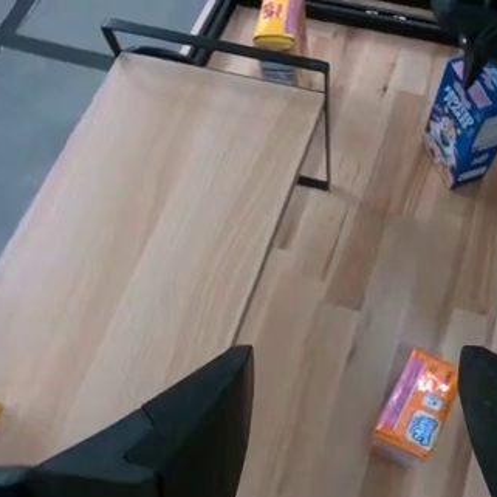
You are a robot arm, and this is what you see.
Query: Which way, right or left, should the robot turn its wrist to bring the orange cereal box @ [423, 397] to the middle of the picture?
A) left
B) right
Result: B
Query: In a list sorted by decreasing x-coordinate, would an object exactly at the image centre come after or before the small blue cardboard cereal box @ [474, 113]?
A) before
B) after
Result: B
